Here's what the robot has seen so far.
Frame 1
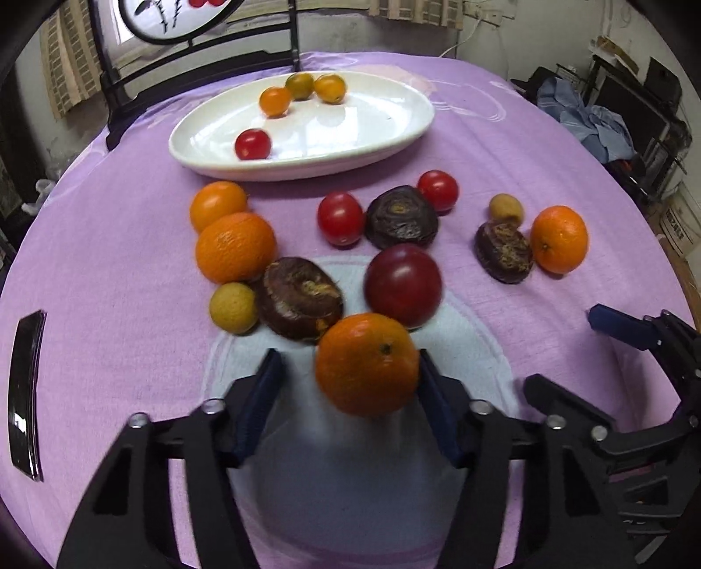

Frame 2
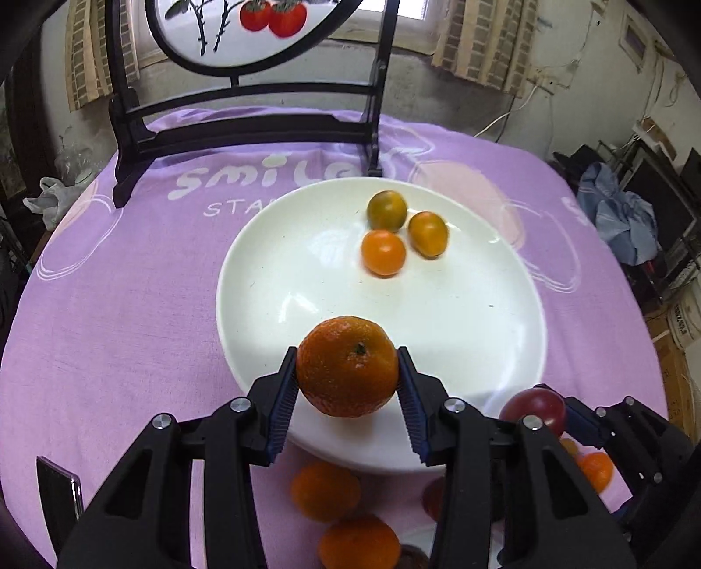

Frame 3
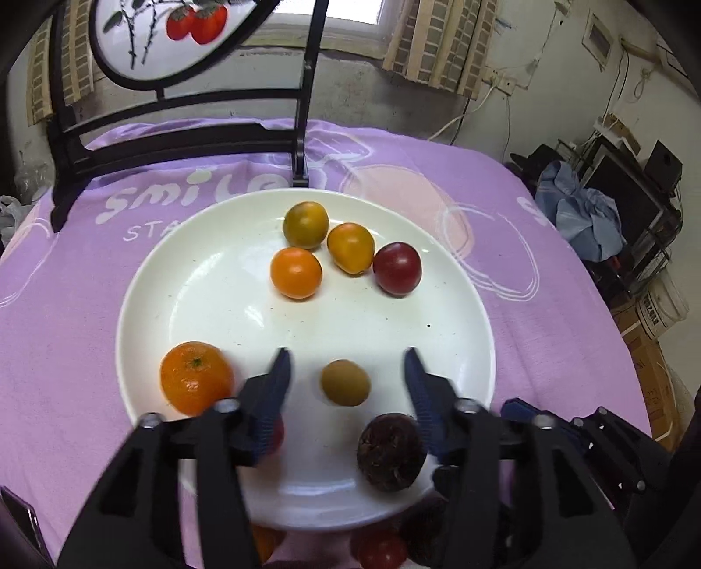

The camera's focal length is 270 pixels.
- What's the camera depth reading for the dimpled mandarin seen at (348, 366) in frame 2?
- The dimpled mandarin seen at (348, 366) in frame 2 sits about 0.100 metres away.
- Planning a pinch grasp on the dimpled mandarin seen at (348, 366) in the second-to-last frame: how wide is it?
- Approximately 0.042 metres.
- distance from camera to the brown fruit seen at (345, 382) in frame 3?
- 0.144 metres.
